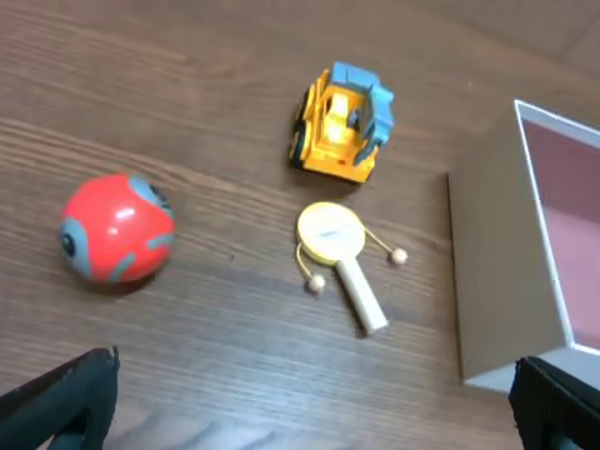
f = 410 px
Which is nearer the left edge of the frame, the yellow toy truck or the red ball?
The red ball
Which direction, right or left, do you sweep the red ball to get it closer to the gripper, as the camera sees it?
Right
